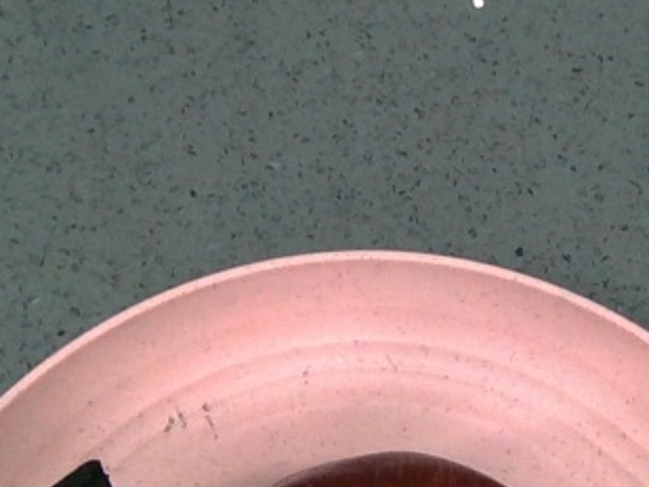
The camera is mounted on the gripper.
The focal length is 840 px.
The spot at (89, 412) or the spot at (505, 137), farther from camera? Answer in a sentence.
Of the spot at (89, 412) and the spot at (505, 137), the one farther from the camera is the spot at (505, 137).

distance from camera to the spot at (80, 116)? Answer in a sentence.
From the lens, the spot at (80, 116) is about 28 cm away.

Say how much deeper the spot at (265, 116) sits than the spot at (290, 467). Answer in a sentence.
The depth offset of the spot at (265, 116) relative to the spot at (290, 467) is 8 cm.

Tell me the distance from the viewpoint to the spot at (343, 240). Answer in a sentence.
From where the picture was taken, the spot at (343, 240) is about 25 cm away.

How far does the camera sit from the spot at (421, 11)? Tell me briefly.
The depth at the spot at (421, 11) is 31 cm.

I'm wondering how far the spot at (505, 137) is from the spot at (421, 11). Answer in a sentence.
The spot at (421, 11) and the spot at (505, 137) sit about 6 cm from each other.

